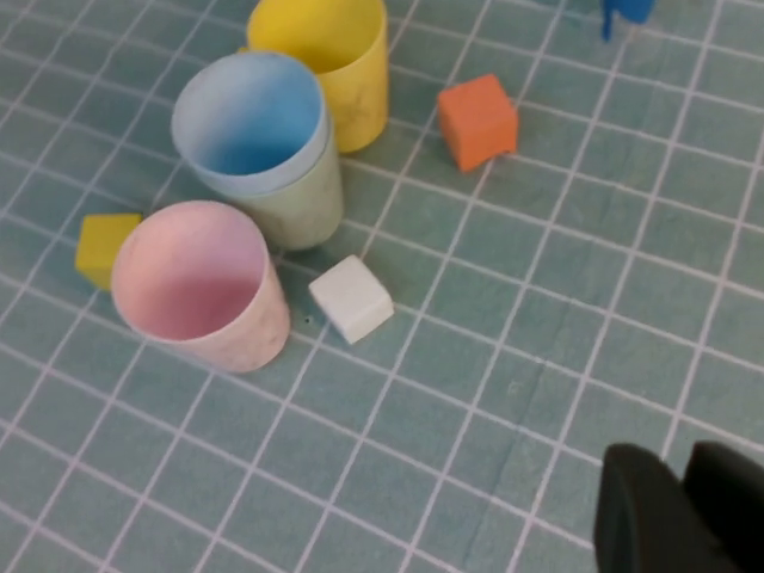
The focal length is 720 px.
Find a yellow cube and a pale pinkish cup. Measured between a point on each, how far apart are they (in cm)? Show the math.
Yellow cube: at (104, 233), depth ~ 41.8 cm
Pale pinkish cup: at (195, 281), depth ~ 38.7 cm
Difference in the image plane ~ 6.6 cm
Depth difference = 41.8 - 38.7 = 3.1 cm
Distance = sqrt(difference in the image plane**2 + depth difference**2) = sqrt(6.6**2 + 3.1**2) = 7.3 cm
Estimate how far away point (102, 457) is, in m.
0.403
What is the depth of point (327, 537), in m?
0.371
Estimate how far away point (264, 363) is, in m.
0.407
